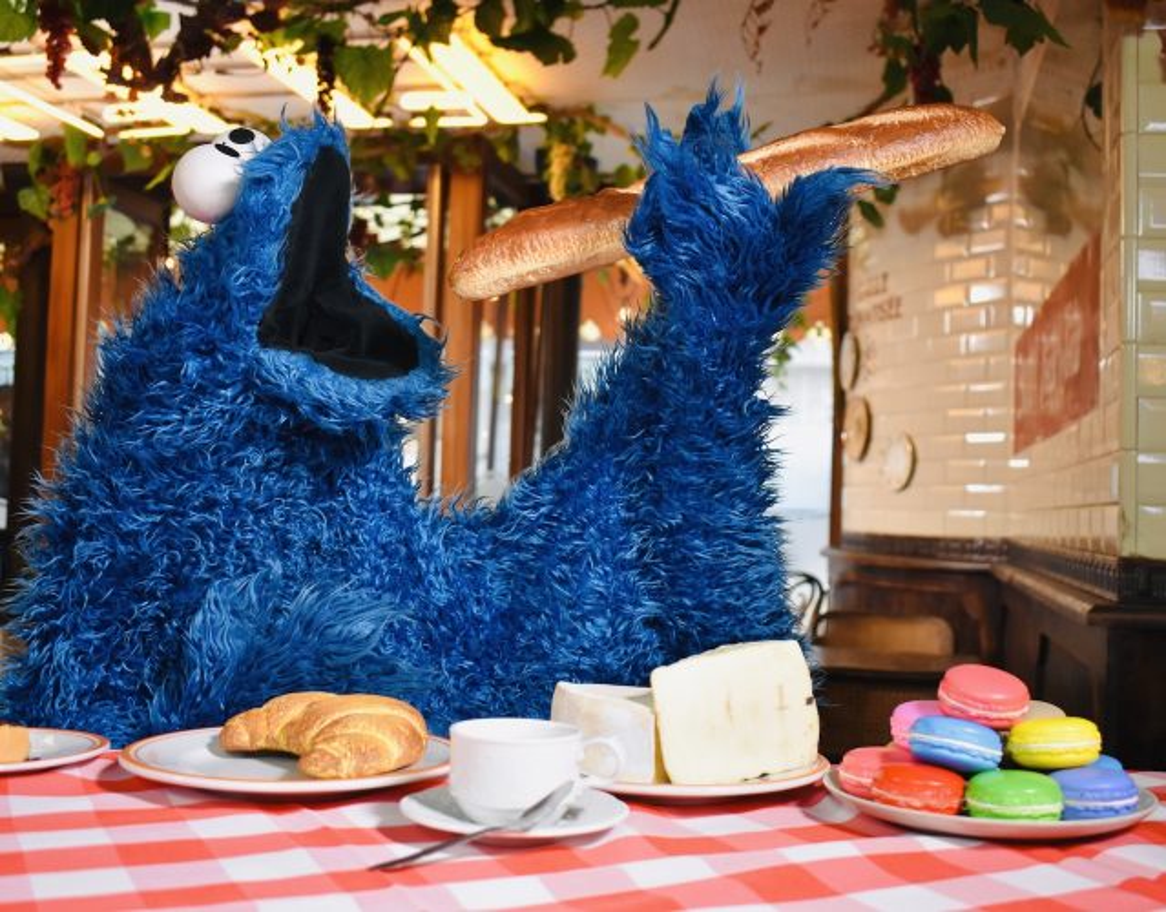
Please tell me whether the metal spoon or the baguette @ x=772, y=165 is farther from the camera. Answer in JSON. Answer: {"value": "baguette"}
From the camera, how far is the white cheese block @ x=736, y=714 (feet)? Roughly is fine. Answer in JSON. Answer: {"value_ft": 5}
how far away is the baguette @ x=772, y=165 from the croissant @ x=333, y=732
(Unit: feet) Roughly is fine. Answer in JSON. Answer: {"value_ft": 2}
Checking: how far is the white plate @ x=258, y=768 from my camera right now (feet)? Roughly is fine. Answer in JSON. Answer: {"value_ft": 5}
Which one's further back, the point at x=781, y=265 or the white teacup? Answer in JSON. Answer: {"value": "point at x=781, y=265"}
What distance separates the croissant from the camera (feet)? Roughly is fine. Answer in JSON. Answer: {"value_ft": 4}
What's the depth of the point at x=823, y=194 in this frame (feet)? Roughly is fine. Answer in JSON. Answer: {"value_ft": 5}
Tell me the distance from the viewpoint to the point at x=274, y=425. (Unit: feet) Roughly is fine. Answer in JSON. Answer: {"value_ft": 5}
